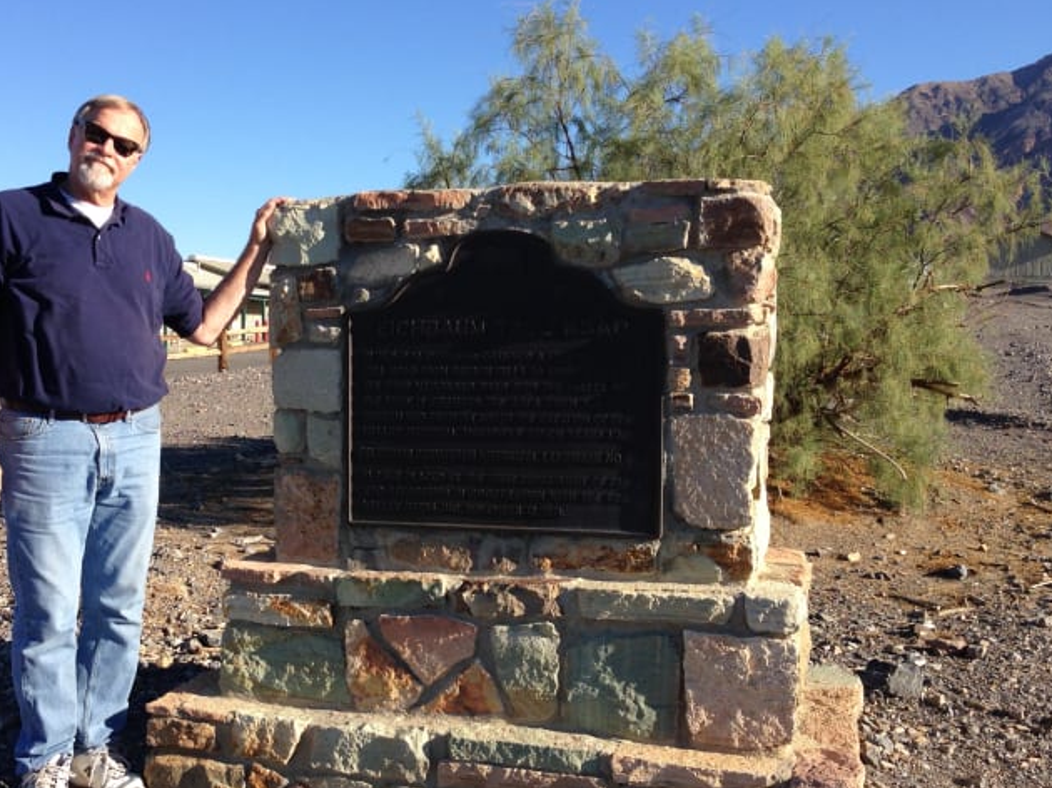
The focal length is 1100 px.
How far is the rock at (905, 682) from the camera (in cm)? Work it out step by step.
Edges: (886, 680), (924, 680)
Real size ≈ 15.1 cm
Size in pixels = 924 - 886 = 38 px
Depth = focal length * real size / size in pixels = 1100 * 15.1 / 38 = 437.1 cm
